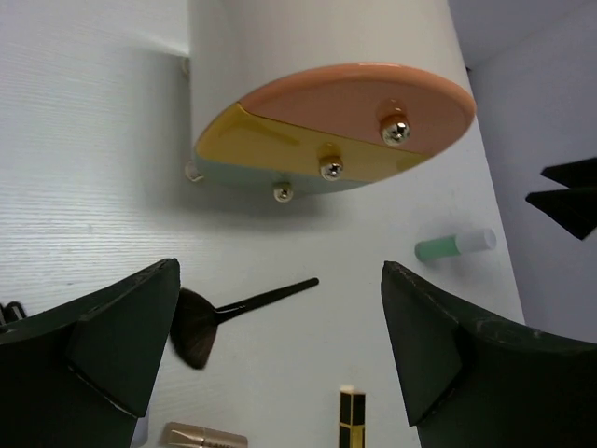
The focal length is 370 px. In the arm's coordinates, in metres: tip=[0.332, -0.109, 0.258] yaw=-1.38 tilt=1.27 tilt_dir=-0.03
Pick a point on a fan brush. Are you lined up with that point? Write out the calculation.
Fan brush: pixel (201, 331)
Where the gripper would land, going straight down: (136, 312)
Offset right in the image: about 0.060 m
Offset up in the image: about -0.016 m
Image right, in the arm's axes = (cos(yaw), sin(yaw)) = (cos(-1.38), sin(-1.38)) = (0.190, -0.982)
Image up, in the arm's axes = (-sin(yaw), cos(yaw)) = (0.982, 0.190)
Move = offset right * image right + offset up * image up = 0.060 * (0.190, -0.982) + (-0.016) * (0.982, 0.190) = (-0.004, -0.062) m
New position = tip + move = (0.332, -0.109) + (-0.004, -0.062) = (0.328, -0.171) m
Length of the move = sqrt((-0.004)^2 + (-0.062)^2) = 0.062 m
Lined up (within 0.02 m)? 0.062 >= 0.02, so no
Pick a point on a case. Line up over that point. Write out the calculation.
Case: pixel (351, 415)
Where the gripper would land, going straight down: (136, 312)
Offset right in the image: about 0.249 m
Offset up in the image: about -0.106 m
Image right, in the arm's axes = (cos(yaw), sin(yaw)) = (cos(-1.38), sin(-1.38)) = (0.190, -0.982)
Image up, in the arm's axes = (-sin(yaw), cos(yaw)) = (0.982, 0.190)
Move = offset right * image right + offset up * image up = 0.249 * (0.190, -0.982) + (-0.106) * (0.982, 0.190) = (-0.057, -0.265) m
New position = tip + move = (0.332, -0.109) + (-0.057, -0.265) = (0.275, -0.374) m
Length of the move = sqrt((-0.057)^2 + (-0.265)^2) = 0.271 m
Already lined up (within 0.02 m)? 0.271 >= 0.02, so no
